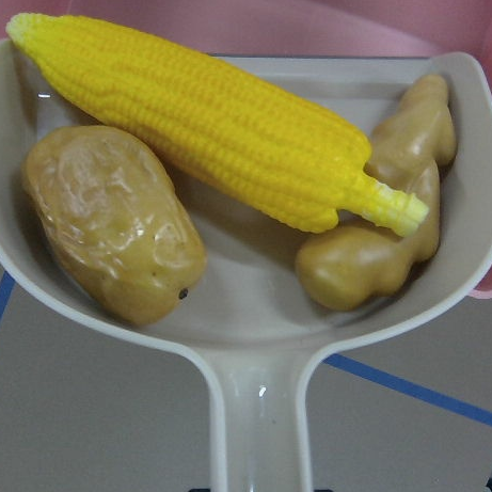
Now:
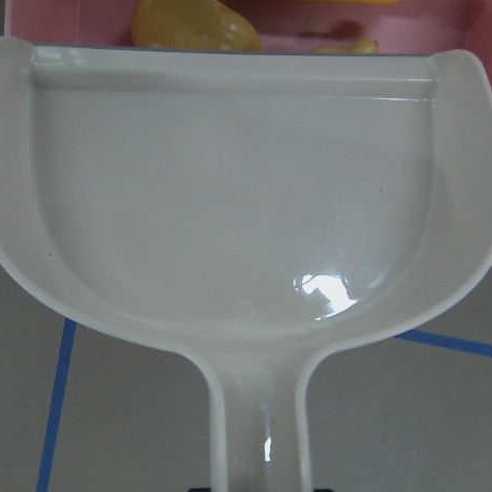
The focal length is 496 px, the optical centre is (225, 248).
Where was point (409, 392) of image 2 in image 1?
[364, 442]
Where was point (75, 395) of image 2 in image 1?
out of view
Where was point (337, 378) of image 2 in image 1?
hidden
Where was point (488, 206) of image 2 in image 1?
[490, 196]
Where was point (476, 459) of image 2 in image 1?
out of view
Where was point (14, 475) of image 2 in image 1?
out of view
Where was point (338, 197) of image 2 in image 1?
hidden
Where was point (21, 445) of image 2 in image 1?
out of view
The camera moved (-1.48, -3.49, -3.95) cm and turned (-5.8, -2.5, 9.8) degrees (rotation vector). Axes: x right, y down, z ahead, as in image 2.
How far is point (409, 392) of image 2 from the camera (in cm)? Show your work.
Same point in image 1: (364, 442)
Lens distortion: small
With the camera's turn undone = (364, 442) rotated by (5.8, 2.5, -9.8) degrees = (409, 361)
Parallax in y = 361 - 392 = -31 px
Pixels from centre = 361 - 248 = 113 px
Depth = (focal length · move down - pixels from centre · move ahead) / parallax = (496 · (-3.49) - 113 · (-3.95)) / (-31) = (-1731.04 - (-446.35)) / (-31) = -1284.69 / (-31) = 41.4 cm
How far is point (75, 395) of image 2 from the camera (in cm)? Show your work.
Same point in image 1: out of view, so can't triangulate
Estimated depth ≈ 41.8 cm
